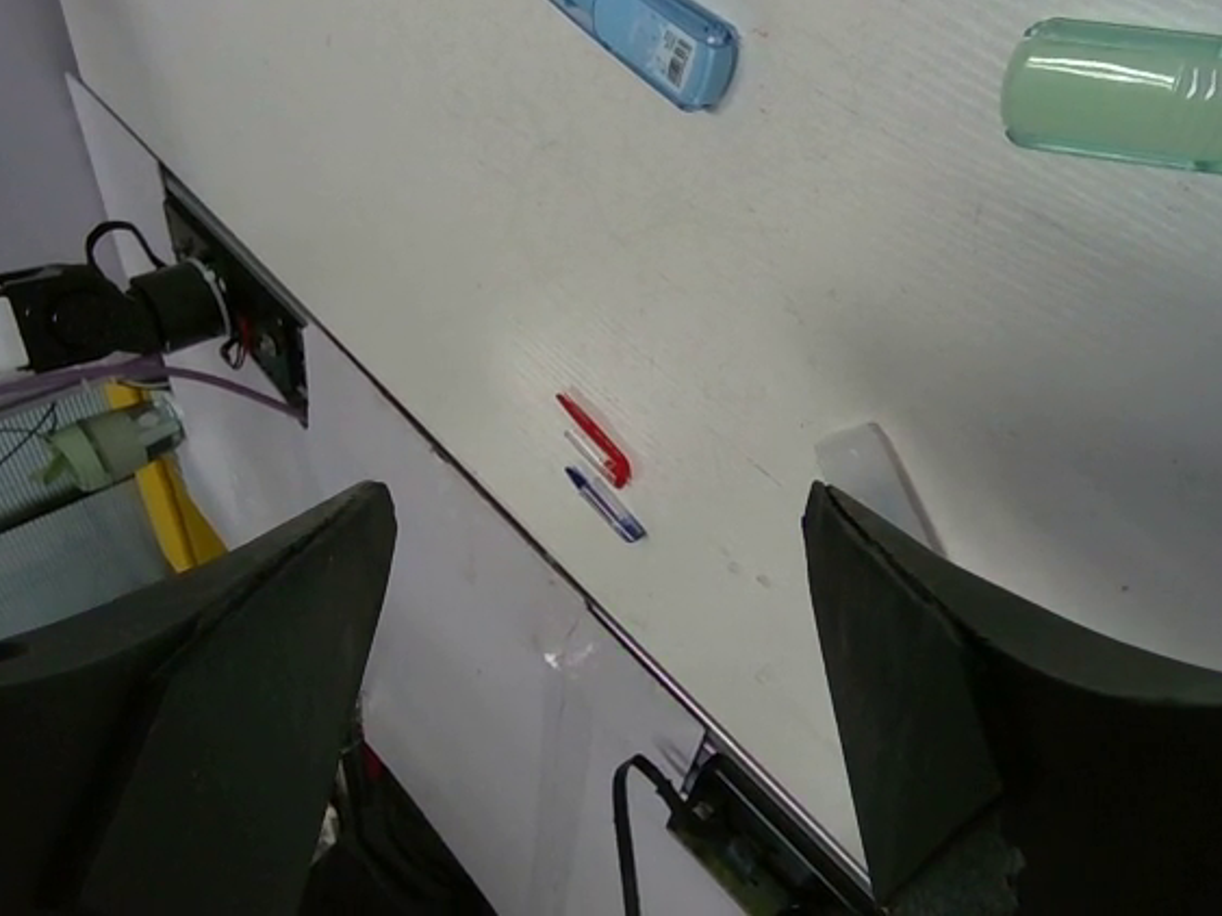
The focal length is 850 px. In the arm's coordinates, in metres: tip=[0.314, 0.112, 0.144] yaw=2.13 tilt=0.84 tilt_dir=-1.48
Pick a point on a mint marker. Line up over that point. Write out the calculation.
Mint marker: at (1155, 98)
Going straight down, the gripper lands at: (958, 292)
Offset right in the picture ~ 0.037 m
Offset up in the picture ~ 0.058 m
Picture right, in the arm's axes = (cos(yaw), sin(yaw)) = (cos(2.13), sin(2.13)) = (-0.531, 0.848)
Picture up, in the arm's axes = (-sin(yaw), cos(yaw)) = (-0.848, -0.531)
Move = offset right * picture right + offset up * picture up = 0.037 * (-0.531, 0.848) + 0.058 * (-0.848, -0.531) = (-0.069, 0.001) m
New position = tip + move = (0.314, 0.112) + (-0.069, 0.001) = (0.245, 0.113) m
Distance to move = sqrt((-0.069)**2 + 0.001**2) = 0.069 m
Lined up before moving (within 0.02 m)? 0.069 >= 0.02, so no
